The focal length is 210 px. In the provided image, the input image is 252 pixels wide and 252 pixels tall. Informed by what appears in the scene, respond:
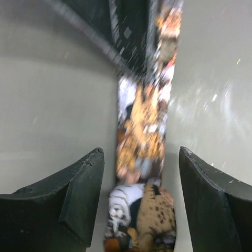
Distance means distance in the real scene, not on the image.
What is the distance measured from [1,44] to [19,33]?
15 millimetres

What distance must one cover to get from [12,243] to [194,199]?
8.0 cm

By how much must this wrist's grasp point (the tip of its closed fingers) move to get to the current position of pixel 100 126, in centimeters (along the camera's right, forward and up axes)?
(-3.0, 0.7, 1.9)

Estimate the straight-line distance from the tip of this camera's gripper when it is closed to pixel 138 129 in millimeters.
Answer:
17

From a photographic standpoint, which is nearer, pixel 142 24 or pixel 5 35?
pixel 142 24

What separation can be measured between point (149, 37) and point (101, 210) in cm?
12.4

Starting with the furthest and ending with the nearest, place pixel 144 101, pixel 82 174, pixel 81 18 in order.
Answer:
pixel 144 101 > pixel 81 18 > pixel 82 174

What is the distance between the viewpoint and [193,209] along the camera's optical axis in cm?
10.4

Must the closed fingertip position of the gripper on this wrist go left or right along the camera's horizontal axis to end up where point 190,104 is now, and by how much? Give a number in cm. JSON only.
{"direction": "right", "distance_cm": 4.1}

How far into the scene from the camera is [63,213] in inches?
3.03

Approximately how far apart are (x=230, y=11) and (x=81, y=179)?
0.180 m

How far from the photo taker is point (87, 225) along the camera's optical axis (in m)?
0.108

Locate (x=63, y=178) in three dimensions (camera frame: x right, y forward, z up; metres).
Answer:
(-0.027, 0.092, -0.023)

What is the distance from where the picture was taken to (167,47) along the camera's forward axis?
0.158 meters

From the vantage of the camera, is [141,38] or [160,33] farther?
[160,33]

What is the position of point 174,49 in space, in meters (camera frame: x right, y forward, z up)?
(0.039, 0.160, 0.061)

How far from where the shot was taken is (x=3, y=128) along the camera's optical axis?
153mm

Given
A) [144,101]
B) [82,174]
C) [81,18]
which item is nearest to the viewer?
[82,174]

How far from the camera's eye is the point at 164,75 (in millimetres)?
155

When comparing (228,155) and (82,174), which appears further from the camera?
(228,155)

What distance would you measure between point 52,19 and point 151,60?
87 mm

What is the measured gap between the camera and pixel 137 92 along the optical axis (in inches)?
5.98

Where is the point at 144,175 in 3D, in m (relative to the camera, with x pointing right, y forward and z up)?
(0.013, 0.145, -0.035)

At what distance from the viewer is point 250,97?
0.531ft

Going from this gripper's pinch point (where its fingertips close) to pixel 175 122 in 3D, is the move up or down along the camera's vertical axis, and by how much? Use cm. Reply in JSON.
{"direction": "up", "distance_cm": 2.2}

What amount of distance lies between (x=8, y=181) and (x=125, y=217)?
89 millimetres

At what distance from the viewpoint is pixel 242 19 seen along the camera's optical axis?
0.553 feet
